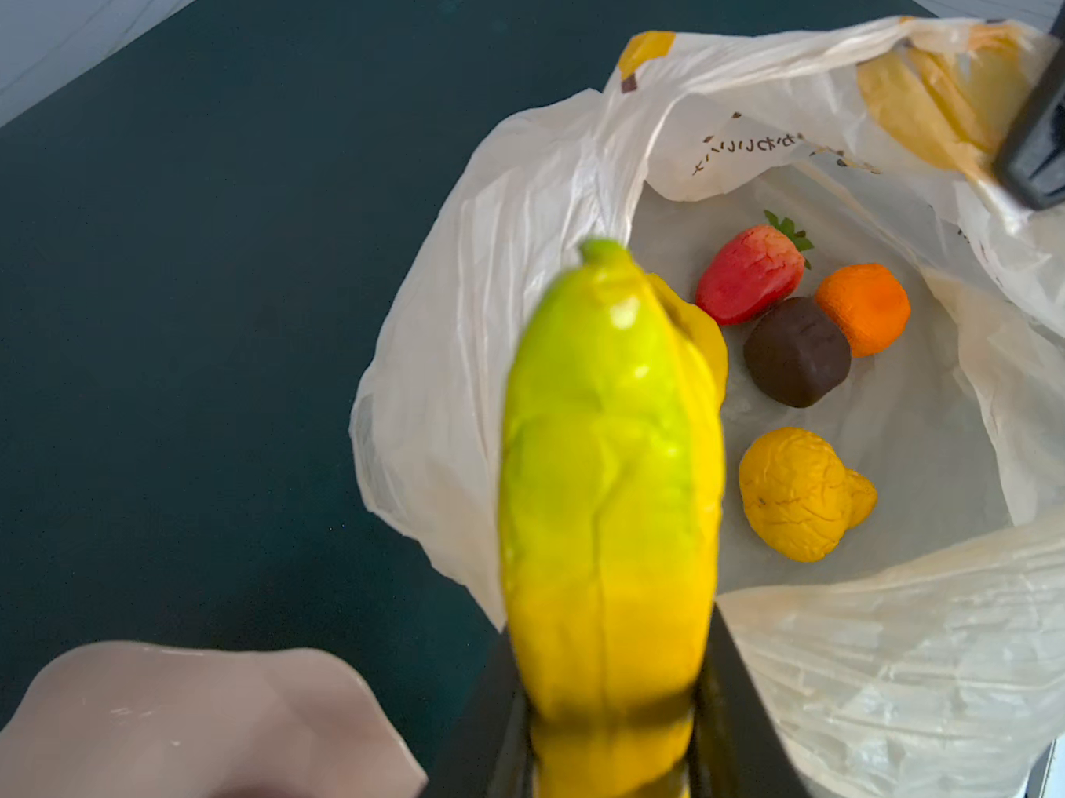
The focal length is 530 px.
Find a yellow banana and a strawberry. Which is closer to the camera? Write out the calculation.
Yellow banana: at (610, 473), depth ≈ 6.6 cm
Strawberry: at (753, 273), depth ≈ 34.3 cm
Comparison: 6.6 < 34.3
Answer: yellow banana
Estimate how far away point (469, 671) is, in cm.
28.0
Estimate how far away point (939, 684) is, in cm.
14.0
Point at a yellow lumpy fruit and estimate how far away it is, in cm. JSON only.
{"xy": [798, 493], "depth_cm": 28.7}
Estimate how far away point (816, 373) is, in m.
0.320
